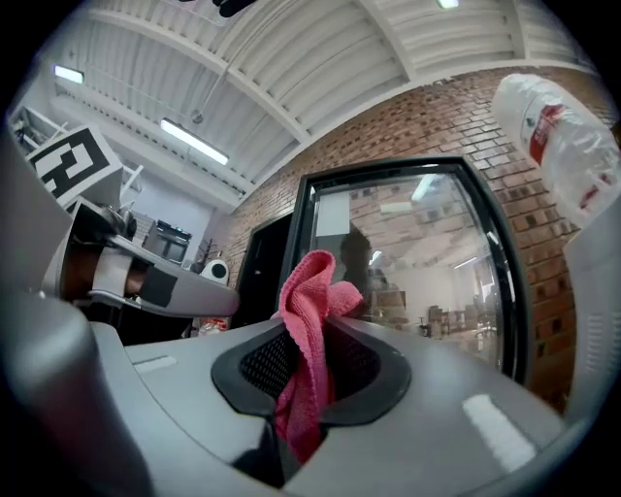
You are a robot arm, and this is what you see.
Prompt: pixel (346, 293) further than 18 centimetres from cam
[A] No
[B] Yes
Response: A

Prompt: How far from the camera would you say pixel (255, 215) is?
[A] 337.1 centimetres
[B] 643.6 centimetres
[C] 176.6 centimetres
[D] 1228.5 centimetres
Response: C

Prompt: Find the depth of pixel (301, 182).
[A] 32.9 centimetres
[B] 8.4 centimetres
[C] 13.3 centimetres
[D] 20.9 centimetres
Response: A

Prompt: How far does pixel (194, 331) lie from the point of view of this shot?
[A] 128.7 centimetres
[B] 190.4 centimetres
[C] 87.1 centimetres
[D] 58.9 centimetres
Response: B

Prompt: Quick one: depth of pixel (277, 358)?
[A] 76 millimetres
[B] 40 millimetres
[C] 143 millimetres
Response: A

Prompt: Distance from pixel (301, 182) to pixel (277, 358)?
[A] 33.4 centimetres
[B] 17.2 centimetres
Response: A

